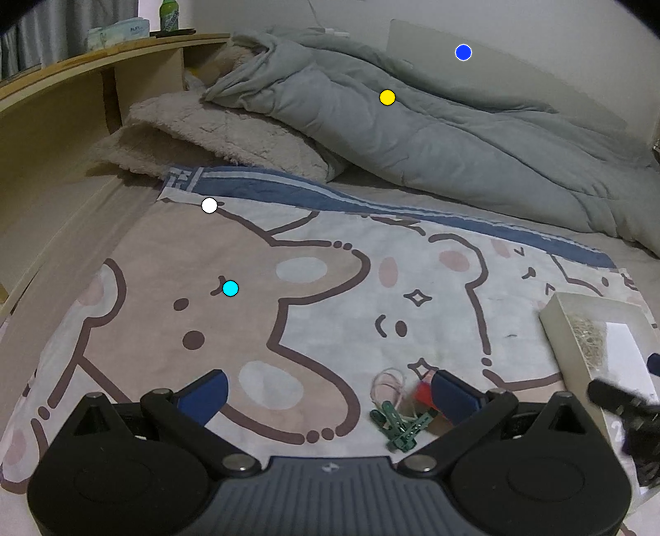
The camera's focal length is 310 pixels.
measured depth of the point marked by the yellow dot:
594 millimeters
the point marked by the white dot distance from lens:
453 millimeters
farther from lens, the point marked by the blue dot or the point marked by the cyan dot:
the point marked by the blue dot
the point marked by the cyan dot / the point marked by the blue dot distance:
1115 millimeters
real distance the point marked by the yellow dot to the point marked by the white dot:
481 millimeters
